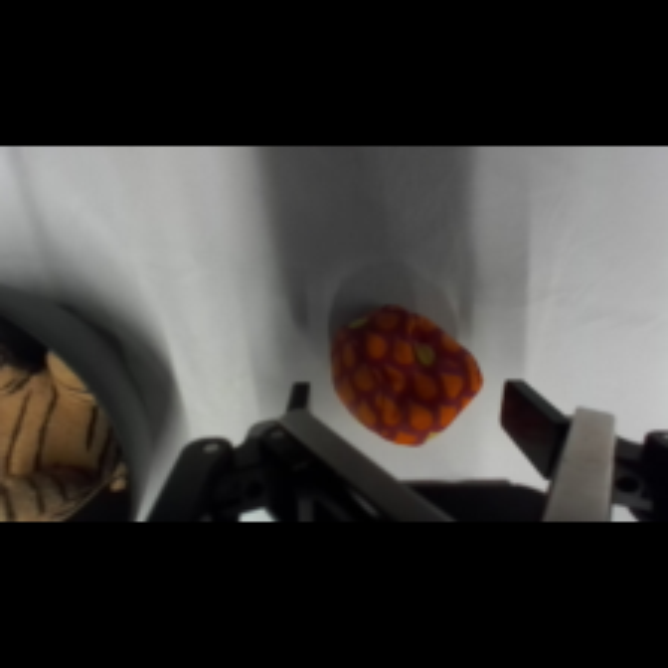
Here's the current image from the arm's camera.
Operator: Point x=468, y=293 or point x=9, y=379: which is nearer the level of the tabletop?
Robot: point x=468, y=293
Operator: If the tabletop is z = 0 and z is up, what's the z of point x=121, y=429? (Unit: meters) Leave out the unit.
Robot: 0.058
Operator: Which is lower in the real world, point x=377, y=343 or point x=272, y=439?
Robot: point x=377, y=343
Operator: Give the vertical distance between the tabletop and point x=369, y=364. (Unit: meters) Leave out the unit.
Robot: 0.045
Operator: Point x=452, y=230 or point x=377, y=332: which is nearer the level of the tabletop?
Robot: point x=452, y=230
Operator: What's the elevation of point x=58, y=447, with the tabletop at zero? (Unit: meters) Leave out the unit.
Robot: 0.044
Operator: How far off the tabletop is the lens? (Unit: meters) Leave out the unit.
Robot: 0.198
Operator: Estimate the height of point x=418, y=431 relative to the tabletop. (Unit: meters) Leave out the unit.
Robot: 0.051
